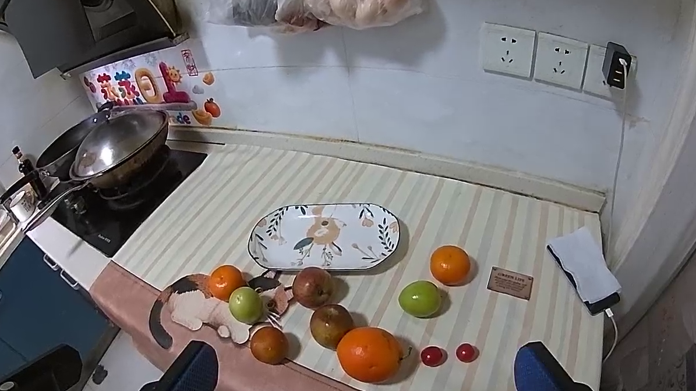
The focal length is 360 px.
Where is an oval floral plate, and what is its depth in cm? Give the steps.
Position in the image: (330, 236)
Edges: (250, 236), (399, 236)
Span in the image = 399 - 250 = 149 px
Physical span ≈ 28.2 cm
Distance from the camera = focal length · physical span / span in the image = 360 · 28.2 / 149 = 68.1 cm
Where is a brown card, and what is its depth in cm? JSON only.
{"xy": [514, 283], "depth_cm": 56.2}
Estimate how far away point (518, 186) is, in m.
0.696
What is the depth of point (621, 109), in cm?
48.3
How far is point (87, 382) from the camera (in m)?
1.270
